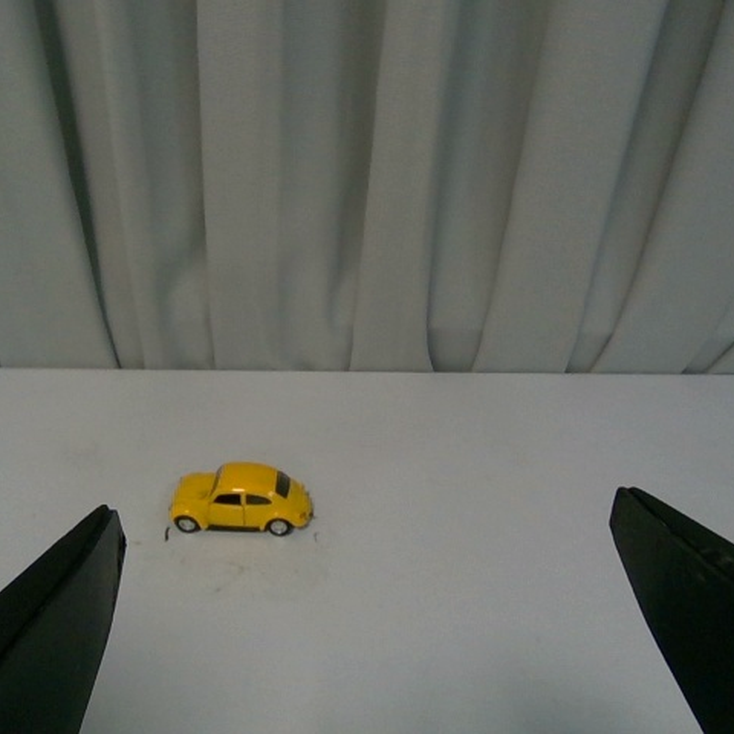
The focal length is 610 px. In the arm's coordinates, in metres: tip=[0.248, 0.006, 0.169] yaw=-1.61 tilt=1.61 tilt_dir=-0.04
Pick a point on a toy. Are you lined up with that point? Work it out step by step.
Toy: pixel (242, 499)
Going straight down, the gripper lands: below the picture
Offset right in the picture ~ -0.047 m
Offset up in the picture ~ 0.253 m
Picture right, in the arm's axes = (cos(yaw), sin(yaw)) = (cos(-1.61), sin(-1.61)) = (-0.039, -0.999)
Picture up, in the arm's axes = (-sin(yaw), cos(yaw)) = (0.999, -0.039)
Move = offset right * picture right + offset up * picture up = -0.047 * (-0.039, -0.999) + 0.253 * (0.999, -0.039) = (0.255, 0.037) m
Target = tip + move = (0.248, 0.006) + (0.255, 0.037) = (0.503, 0.043) m
Length of the move = sqrt(0.255**2 + 0.037**2) = 0.258 m
Lined up (within 0.02 m)? 0.258 >= 0.02, so no
